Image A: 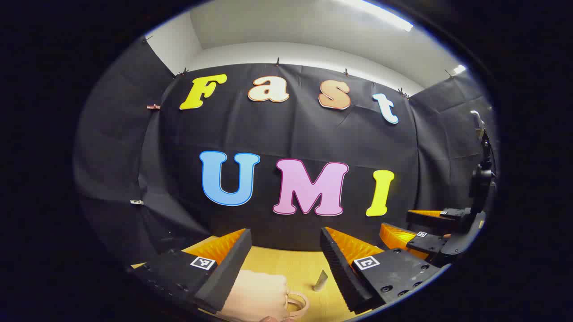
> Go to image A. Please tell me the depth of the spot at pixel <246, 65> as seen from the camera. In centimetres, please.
72.0
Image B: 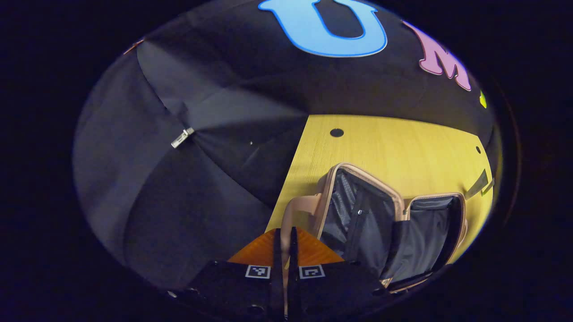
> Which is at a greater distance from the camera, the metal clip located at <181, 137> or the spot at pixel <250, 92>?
spot at pixel <250, 92>
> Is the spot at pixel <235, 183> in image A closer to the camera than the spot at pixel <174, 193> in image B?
no
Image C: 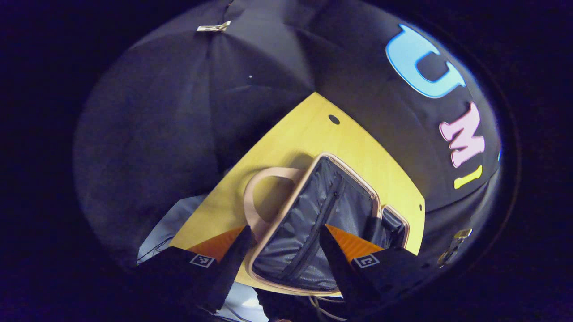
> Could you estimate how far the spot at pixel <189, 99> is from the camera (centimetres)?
28.9
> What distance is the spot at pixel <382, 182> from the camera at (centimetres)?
49.8
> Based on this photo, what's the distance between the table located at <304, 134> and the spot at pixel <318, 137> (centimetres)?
5.0
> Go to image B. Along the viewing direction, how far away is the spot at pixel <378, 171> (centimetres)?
37.6
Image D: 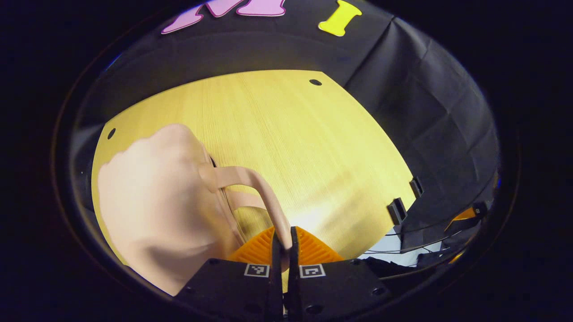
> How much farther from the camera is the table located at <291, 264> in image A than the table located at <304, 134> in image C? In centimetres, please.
14.6
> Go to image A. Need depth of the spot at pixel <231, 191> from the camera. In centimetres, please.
66.6
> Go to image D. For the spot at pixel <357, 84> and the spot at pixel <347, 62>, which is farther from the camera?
spot at pixel <357, 84>
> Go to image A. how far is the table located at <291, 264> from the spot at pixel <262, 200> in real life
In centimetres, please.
42.2
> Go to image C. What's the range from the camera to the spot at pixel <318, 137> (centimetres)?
44.1
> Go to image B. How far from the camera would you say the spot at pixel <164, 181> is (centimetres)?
32.8
